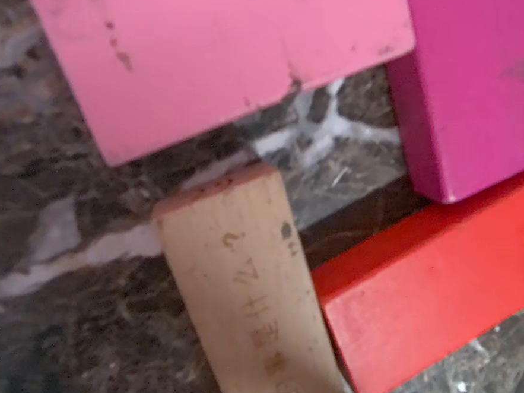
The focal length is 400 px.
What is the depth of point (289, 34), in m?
0.070
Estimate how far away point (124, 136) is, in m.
0.066
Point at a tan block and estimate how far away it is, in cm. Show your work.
Pixel: (260, 332)
Edge pixels: (209, 362), (325, 324)
Apparent size = √((325 − 209)² + (362 − 324)²) = 122 px
Actual size ≈ 2.5 cm
Distance from the camera = focal length × actual size / apparent size = 400 × 2.5 / 122 = 8.2 cm
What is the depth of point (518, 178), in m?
0.094
